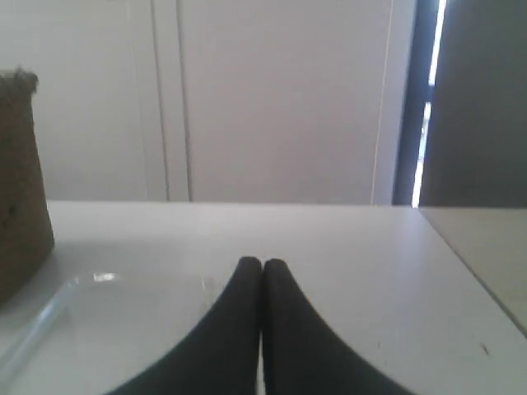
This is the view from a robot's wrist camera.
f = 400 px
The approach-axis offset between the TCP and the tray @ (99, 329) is 25.6 centimeters.
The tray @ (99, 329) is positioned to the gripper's left.
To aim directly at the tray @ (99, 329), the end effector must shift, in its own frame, down.
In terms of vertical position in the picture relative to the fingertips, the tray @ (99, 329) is further down.
